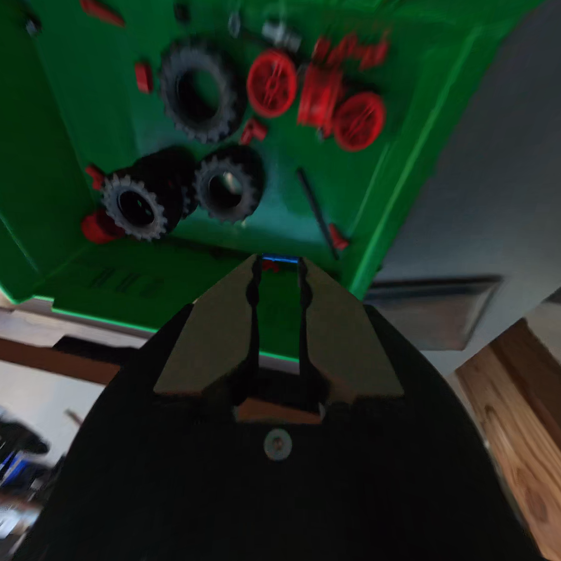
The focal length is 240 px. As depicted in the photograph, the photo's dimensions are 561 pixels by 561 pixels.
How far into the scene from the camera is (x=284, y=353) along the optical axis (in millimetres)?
191

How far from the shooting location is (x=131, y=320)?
193 millimetres

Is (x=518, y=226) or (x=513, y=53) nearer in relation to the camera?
(x=513, y=53)

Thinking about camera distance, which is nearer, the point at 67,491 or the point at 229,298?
the point at 67,491

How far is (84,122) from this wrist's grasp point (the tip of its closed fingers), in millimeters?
203

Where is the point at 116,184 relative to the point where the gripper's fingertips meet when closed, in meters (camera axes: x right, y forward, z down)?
(-0.118, 0.018, -0.054)

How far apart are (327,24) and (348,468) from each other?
21.2 centimetres

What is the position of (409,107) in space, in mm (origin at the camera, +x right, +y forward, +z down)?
(83, 152, -111)

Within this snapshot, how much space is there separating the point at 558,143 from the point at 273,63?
20.4cm

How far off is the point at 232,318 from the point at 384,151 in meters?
0.174

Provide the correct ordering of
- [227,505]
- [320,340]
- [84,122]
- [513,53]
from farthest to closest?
[84,122] → [513,53] → [320,340] → [227,505]

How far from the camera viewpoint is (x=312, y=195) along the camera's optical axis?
204 millimetres

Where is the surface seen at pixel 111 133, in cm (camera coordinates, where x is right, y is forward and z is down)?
(-14.1, 19.6, -12.3)

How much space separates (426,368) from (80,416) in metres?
0.607

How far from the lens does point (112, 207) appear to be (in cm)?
18.4

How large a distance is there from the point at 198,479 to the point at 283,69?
198 millimetres

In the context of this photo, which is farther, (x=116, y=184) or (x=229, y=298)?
(x=116, y=184)

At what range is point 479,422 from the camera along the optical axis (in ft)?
2.152

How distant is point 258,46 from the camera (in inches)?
5.95

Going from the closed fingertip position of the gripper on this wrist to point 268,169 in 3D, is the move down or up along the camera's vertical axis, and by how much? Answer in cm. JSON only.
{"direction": "up", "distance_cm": 7.9}

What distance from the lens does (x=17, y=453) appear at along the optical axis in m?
2.278

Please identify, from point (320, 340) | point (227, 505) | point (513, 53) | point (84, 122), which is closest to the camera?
point (227, 505)

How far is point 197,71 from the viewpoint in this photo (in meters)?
0.162

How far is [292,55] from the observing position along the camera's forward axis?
0.151m

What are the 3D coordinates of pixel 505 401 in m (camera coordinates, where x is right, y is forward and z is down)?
(0.569, 0.594, 0.306)

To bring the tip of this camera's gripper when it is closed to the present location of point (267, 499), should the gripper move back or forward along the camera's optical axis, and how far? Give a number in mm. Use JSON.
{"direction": "back", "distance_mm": 110}

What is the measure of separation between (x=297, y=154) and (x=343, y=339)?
0.163 meters
